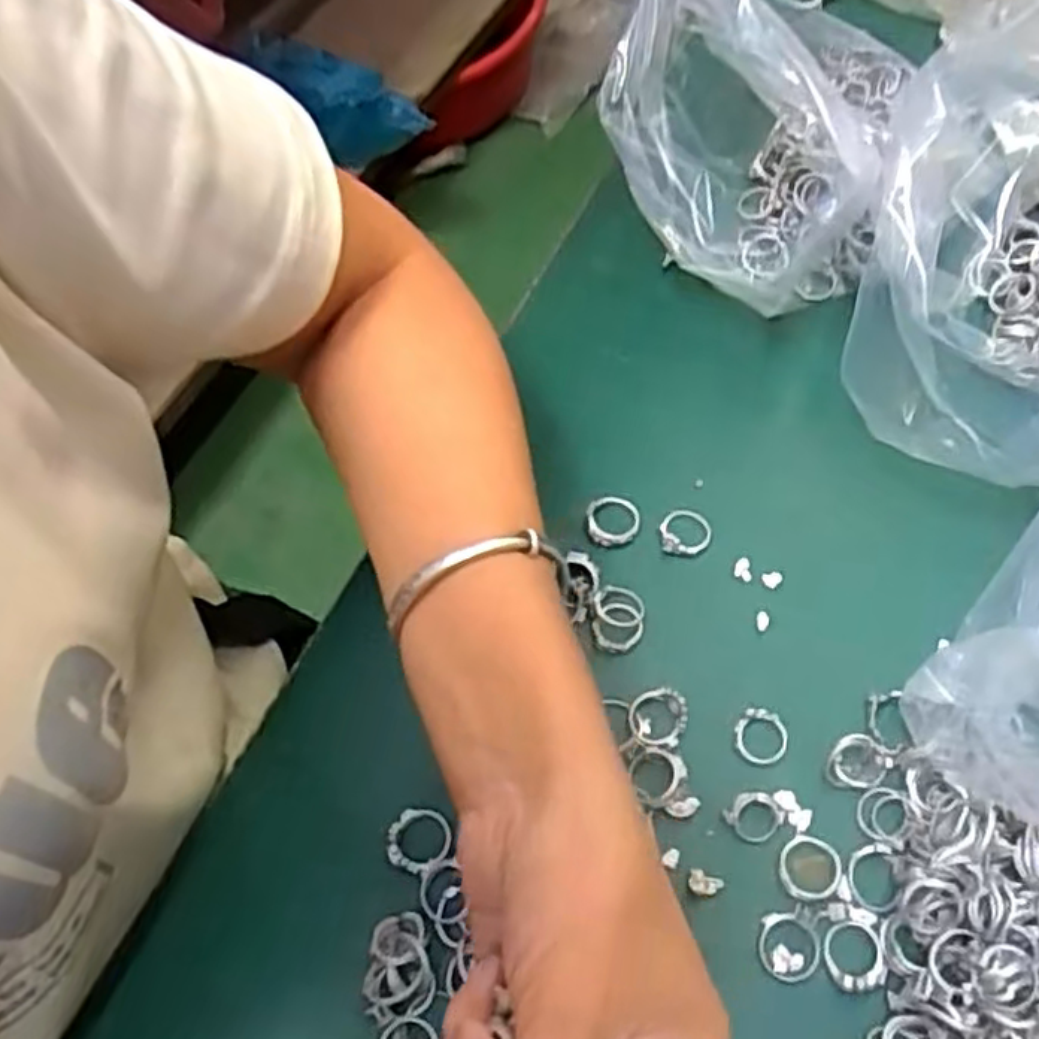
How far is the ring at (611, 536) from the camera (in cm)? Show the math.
Opposite edges: (584, 518), (640, 518)
Real size ≈ 2.4 cm
Size in pixels = 640 - 584 = 56 px
Focal length ≈ 940 px
Depth = focal length · real size / size in pixels = 940 · 2.4 / 56 = 40.3 cm
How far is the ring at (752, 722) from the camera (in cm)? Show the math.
Opposite edges: (760, 707), (760, 767)
Real size ≈ 2.3 cm
Size in pixels = 767 - 707 = 60 px
Depth = focal length · real size / size in pixels = 940 · 2.3 / 60 = 36.0 cm
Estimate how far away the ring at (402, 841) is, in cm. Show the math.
Opposite edges: (419, 807), (419, 877)
Real size ≈ 2.5 cm
Size in pixels = 877 - 807 = 70 px
Depth = focal length · real size / size in pixels = 940 · 2.5 / 70 = 33.6 cm
